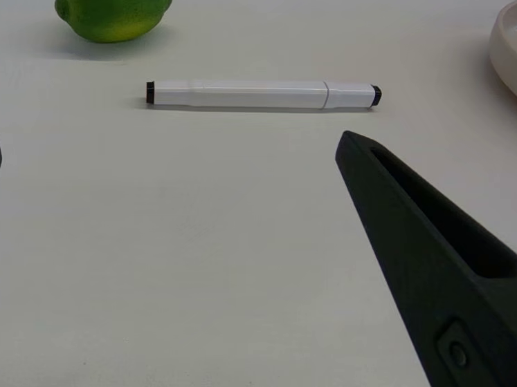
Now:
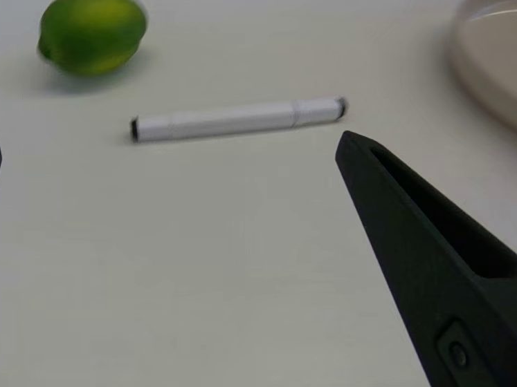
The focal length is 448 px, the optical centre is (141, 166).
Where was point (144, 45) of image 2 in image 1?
[166, 19]
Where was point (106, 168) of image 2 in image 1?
[115, 128]
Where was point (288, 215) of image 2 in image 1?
[317, 192]
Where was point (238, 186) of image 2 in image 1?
[262, 159]
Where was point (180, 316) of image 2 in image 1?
[190, 282]
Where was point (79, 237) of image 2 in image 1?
[79, 191]
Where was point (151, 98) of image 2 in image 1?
[169, 69]
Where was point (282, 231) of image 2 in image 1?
[311, 206]
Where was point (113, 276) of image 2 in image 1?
[115, 234]
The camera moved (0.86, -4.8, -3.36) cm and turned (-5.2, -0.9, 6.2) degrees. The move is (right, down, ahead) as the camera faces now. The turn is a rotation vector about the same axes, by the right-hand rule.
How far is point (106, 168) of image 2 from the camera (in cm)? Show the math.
In image 1: (115, 128)
Lens distortion: small
Without the rotation = (115, 128) rotated by (5.2, 0.9, -6.2) degrees = (116, 89)
Parallax in y = 89 - 168 = -79 px
Pixels from centre = 89 - 166 = -77 px
Depth = (focal length · move down - pixels from centre · move ahead) / parallax = (448 · (-4.8) - (-77) · (-3.36)) / (-79) = (-2150.4 - 258.72) / (-79) = -2409.12 / (-79) = 30.5 cm
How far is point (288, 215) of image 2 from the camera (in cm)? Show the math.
In image 1: (317, 192)
Lens distortion: small
Without the rotation = (317, 192) rotated by (5.2, 0.9, -6.2) degrees = (325, 132)
Parallax in y = 132 - 215 = -83 px
Pixels from centre = 132 - 166 = -34 px
Depth = (focal length · move down - pixels from centre · move ahead) / parallax = (448 · (-4.8) - (-34) · (-3.36)) / (-83) = (-2150.4 - 114.24) / (-83) = -2264.64 / (-83) = 27.3 cm
